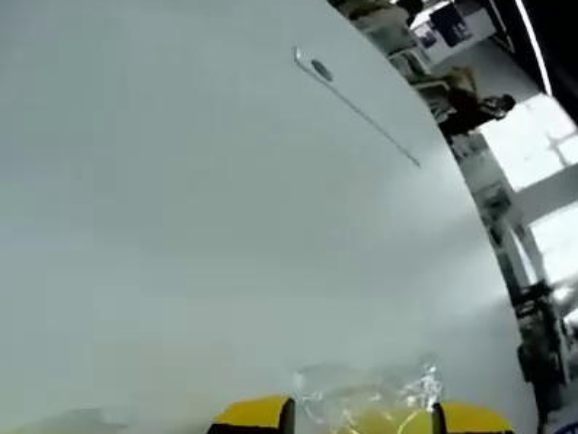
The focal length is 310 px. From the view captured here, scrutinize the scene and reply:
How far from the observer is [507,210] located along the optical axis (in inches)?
138.64

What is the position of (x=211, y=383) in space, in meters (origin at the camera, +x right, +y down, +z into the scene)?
(-0.036, 0.067, 0.112)

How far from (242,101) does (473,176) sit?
4.671m

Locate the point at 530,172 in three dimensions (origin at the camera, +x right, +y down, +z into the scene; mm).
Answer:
(3448, -783, 3461)

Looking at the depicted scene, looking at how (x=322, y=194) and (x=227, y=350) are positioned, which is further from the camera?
(x=322, y=194)

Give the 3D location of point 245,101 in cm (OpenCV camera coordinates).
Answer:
(-3.7, -8.8, 22.5)

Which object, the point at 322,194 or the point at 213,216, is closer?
the point at 213,216

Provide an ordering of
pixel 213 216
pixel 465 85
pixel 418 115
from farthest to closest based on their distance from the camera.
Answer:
pixel 465 85
pixel 418 115
pixel 213 216

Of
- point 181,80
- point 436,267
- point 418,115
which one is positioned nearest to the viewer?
point 181,80

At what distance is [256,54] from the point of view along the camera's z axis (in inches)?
10.79

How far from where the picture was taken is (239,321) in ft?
0.454

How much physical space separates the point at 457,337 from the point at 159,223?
0.332m

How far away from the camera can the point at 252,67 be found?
0.257m

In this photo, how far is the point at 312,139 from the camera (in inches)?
10.56

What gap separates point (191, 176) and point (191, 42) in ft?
0.433

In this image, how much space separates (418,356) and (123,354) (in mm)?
227

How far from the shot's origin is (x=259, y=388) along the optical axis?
0.125 metres

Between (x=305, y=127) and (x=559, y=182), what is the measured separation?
4717mm

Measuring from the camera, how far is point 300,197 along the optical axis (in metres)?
0.217

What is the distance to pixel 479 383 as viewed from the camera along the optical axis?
0.287 m

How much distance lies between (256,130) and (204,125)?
46 millimetres

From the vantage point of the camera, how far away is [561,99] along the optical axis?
10.401 ft

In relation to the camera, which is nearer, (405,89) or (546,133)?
(405,89)
